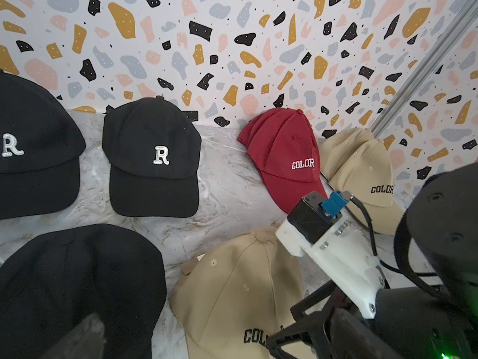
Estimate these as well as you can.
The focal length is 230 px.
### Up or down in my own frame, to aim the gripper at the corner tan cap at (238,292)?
It's down in the gripper's frame.

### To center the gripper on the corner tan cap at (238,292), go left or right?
I'm going with right.

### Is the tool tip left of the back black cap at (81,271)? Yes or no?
no

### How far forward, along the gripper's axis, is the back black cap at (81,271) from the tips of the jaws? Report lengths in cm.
The back black cap at (81,271): 11.2 centimeters.

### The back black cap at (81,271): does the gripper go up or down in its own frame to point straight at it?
Shift down.

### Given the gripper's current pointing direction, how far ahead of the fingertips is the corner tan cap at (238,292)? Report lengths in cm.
The corner tan cap at (238,292): 12.4 centimeters.

